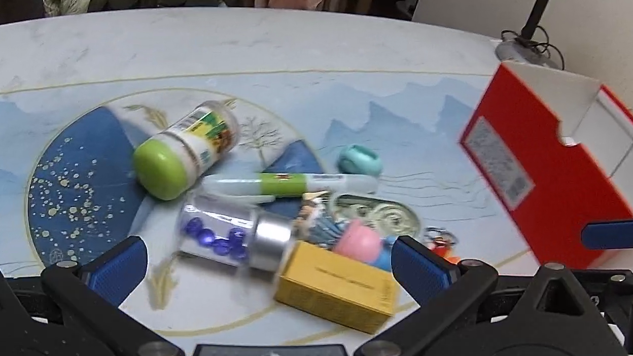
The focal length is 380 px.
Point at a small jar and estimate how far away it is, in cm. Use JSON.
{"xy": [233, 233], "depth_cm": 22.5}
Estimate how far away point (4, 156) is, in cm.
27.1
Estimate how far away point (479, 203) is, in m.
0.325
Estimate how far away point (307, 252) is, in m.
0.224
